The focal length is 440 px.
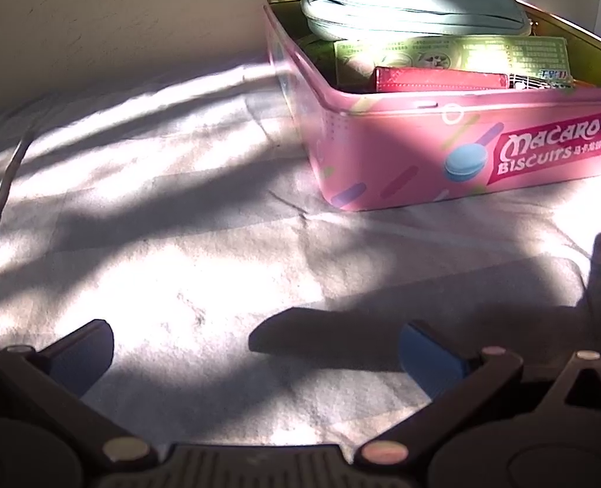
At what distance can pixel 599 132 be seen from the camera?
0.24 m

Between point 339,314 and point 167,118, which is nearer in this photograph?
point 339,314

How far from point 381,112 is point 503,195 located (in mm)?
107

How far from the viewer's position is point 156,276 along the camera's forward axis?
0.723 ft

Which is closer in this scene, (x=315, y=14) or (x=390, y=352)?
(x=390, y=352)

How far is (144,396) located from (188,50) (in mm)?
411

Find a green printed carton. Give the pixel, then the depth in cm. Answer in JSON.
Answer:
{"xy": [453, 55], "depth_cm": 30.8}

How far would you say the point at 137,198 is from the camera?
269 millimetres

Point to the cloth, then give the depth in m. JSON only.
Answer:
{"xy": [206, 254], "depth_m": 0.232}

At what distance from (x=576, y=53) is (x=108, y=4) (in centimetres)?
50.2

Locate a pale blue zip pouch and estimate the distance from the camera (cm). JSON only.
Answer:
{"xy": [413, 7], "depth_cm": 34.7}

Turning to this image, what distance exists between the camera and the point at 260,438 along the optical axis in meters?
0.16

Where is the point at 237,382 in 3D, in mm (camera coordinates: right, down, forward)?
(-26, 59, 178)

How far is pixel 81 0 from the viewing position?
38.1cm

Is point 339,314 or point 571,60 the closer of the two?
point 339,314

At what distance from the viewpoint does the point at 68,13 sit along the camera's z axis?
38.6 centimetres

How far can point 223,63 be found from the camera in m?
0.45

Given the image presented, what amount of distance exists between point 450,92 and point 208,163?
0.17 metres

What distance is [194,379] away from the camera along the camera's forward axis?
17.9 cm

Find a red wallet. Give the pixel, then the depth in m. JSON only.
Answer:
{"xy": [435, 79], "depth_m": 0.269}

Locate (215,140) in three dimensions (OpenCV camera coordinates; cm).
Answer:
(-6.3, -7.8, 31.7)
